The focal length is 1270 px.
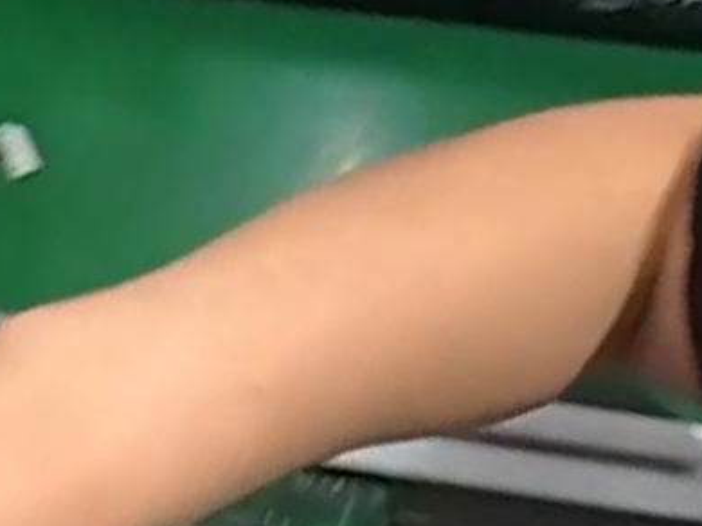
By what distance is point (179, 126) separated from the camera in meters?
0.60

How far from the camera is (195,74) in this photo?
0.59 metres

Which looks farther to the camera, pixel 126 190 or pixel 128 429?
pixel 126 190

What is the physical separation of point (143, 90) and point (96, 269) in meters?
0.10

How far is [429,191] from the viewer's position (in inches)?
12.90

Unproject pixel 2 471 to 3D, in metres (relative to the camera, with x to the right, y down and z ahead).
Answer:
(-0.064, 0.038, 0.231)

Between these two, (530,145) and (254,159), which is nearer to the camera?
(530,145)

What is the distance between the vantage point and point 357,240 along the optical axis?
12.09 inches

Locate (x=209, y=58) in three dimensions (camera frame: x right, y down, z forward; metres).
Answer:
(-0.066, -0.096, 0.592)

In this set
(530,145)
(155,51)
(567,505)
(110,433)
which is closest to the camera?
(110,433)

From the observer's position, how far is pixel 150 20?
59.3 cm

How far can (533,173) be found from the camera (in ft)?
1.11

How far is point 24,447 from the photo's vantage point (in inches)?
9.21

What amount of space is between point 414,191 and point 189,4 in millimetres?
307

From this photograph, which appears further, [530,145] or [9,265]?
[9,265]

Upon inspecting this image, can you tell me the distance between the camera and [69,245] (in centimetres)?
62.3

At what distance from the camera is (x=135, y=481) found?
246mm

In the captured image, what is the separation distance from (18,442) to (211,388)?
4.0 centimetres

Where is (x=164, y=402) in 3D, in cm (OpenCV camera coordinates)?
(-3.7, 2.7, 24.9)

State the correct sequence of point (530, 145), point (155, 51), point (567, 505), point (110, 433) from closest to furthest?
point (110, 433) < point (530, 145) < point (567, 505) < point (155, 51)

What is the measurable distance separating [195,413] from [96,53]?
0.37m

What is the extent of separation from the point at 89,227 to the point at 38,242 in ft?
0.09

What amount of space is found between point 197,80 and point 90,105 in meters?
0.05
